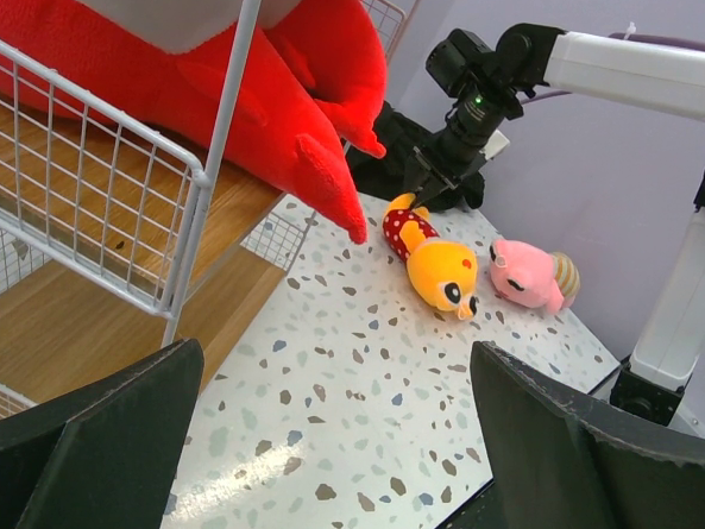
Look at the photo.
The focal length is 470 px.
**Depth of the point at (646,130) minus depth of the point at (81,467) in inches? Roughly is fine.**
Along the optical axis, the point at (646,130) is offset behind the point at (81,467) by 26 inches.

**Depth of the point at (603,200) minus depth of the point at (400,335) in inches? Roughly is fine.**
Along the optical axis, the point at (603,200) is offset behind the point at (400,335) by 8 inches.

**Depth of the point at (612,21) minus depth of the point at (38,364) in inches? Roughly is fine.**
Along the optical axis, the point at (612,21) is offset behind the point at (38,364) by 16 inches.

**Tell me the distance from the viewpoint to the point at (49,339). Use inches. Roughly is fine.**
From where the picture was taken, the point at (49,339) is about 15 inches away.

